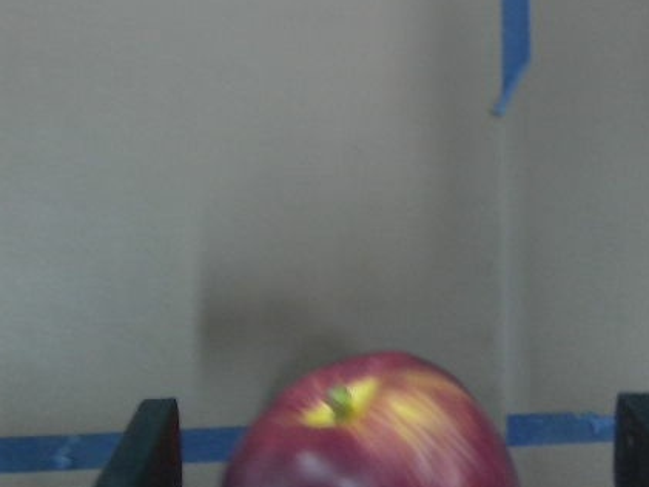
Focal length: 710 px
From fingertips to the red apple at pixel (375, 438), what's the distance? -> 1.1 cm
